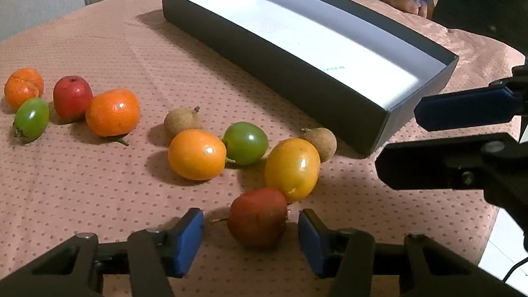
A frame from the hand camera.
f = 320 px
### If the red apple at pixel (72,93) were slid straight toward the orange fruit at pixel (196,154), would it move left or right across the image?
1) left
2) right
2

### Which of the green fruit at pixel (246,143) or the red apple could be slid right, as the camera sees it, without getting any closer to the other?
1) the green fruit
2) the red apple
1

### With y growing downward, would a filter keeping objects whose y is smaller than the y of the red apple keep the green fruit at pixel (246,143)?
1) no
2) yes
1

